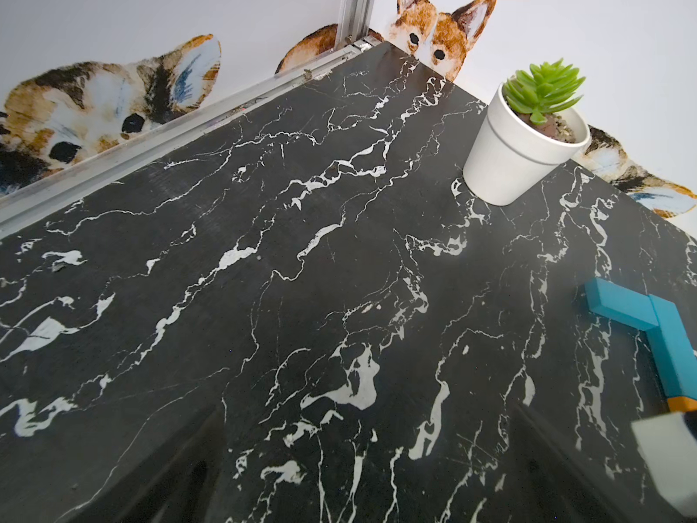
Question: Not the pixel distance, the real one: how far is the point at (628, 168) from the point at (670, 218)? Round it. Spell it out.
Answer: Four inches

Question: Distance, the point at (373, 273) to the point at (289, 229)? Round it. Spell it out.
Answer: Three inches

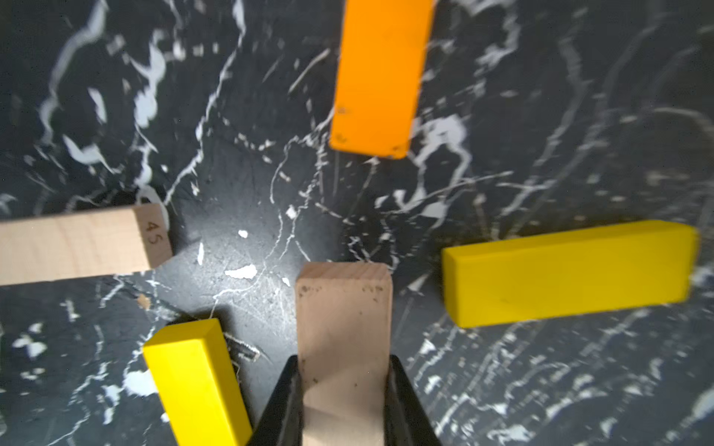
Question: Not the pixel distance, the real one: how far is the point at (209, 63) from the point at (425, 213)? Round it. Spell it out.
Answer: Four inches

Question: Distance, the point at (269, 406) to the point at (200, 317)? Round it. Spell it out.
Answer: Three inches

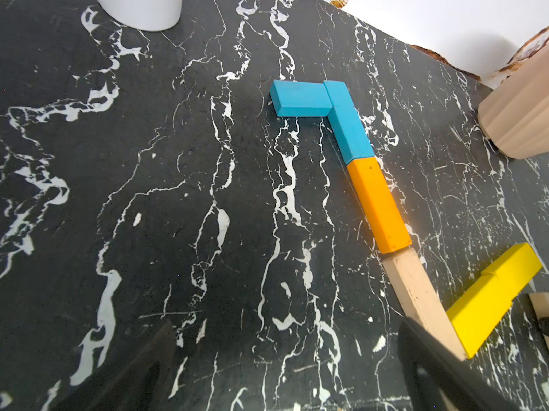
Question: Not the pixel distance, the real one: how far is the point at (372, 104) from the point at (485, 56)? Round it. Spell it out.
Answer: Thirteen inches

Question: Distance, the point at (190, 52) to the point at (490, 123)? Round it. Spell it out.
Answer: Seventeen inches

